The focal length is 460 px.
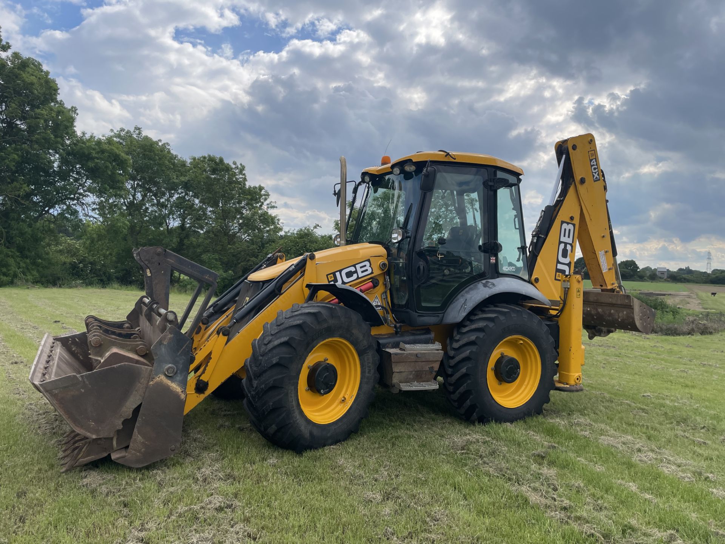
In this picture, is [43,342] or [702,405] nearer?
[43,342]

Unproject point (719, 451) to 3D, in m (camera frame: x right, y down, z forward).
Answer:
(3.34, 1.68, 4.34)

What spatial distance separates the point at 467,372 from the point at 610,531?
193 centimetres

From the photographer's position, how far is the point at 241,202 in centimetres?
3247

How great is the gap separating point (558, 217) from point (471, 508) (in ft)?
13.0

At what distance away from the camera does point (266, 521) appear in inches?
109

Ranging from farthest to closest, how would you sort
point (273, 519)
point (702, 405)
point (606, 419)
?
point (702, 405) > point (606, 419) > point (273, 519)

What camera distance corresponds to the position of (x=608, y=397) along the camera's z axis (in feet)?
20.5

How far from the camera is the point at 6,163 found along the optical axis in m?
22.5

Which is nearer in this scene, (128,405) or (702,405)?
(128,405)

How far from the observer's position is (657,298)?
25547 millimetres

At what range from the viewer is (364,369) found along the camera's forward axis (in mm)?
4148

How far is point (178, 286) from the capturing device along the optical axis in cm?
2436

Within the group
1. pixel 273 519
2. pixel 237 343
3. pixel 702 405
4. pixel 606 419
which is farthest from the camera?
pixel 702 405

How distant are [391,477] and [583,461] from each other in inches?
65.2

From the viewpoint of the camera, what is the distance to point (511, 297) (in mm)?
5297

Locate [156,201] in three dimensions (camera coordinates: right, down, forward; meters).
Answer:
(-14.52, -4.95, 32.78)

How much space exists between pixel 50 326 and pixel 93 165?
18.8 m

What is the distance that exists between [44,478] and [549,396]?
540 cm

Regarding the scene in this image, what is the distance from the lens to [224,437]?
4012mm

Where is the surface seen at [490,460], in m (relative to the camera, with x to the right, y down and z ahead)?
(1.04, 1.53, 3.77)

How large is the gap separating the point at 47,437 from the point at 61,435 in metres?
0.10

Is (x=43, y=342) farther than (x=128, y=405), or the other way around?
(x=43, y=342)
